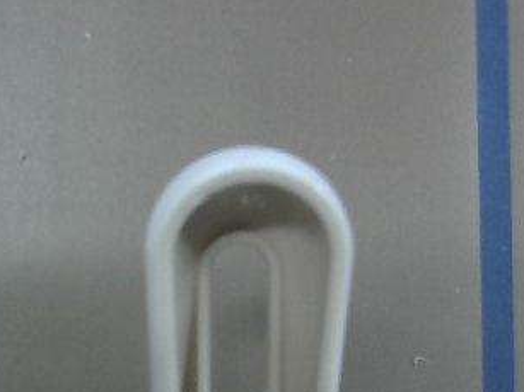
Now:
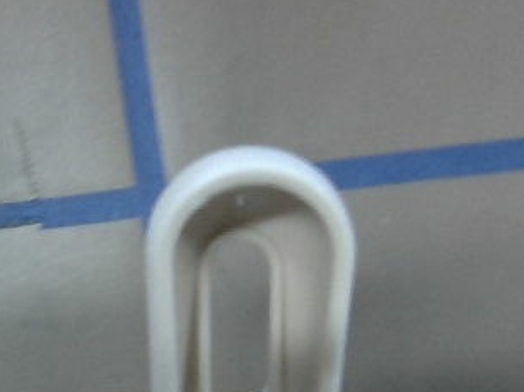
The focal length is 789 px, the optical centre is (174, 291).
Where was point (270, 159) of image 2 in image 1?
moved
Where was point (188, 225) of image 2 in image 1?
moved
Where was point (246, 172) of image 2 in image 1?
moved
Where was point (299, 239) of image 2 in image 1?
moved
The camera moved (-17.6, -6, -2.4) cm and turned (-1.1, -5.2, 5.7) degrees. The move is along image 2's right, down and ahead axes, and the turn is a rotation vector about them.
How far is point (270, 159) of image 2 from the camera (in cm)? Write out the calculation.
Match in image 1: it moved, so can't triangulate
Depth ~ 12.4 cm
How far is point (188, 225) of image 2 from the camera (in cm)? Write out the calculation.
Match in image 1: it moved, so can't triangulate
Depth ~ 12.9 cm
